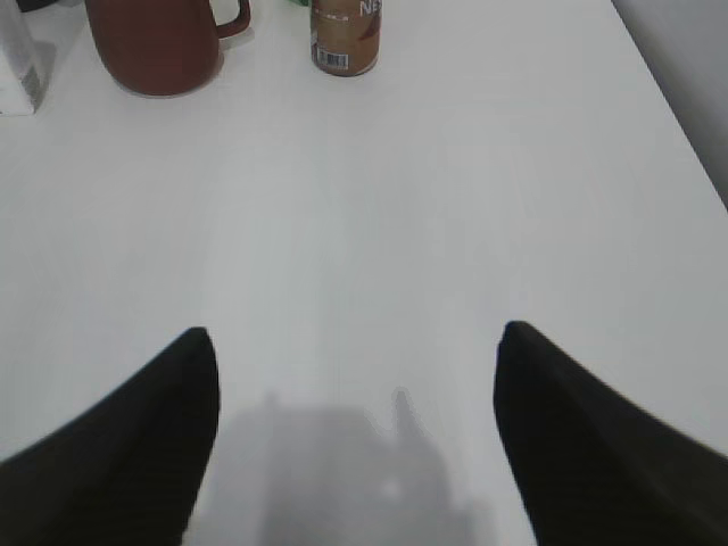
The estimated depth of the spot at pixel (52, 261) from the camera is thirty-two centimetres.
The estimated depth of the red mug near (160, 47) from the camera is thirty-seven centimetres.
The estimated depth of the spot at pixel (233, 498) from the camera is twenty-five centimetres.
The estimated depth of the spot at pixel (436, 444) from the camera is twenty-six centimetres.
The estimated depth of the spot at pixel (249, 370) from the camera is twenty-eight centimetres.
The estimated depth of the spot at pixel (513, 267) from the camera is thirty-two centimetres.
The red mug near (160, 47) lies at a distance from the spot at pixel (520, 288) of about twenty-eight centimetres.
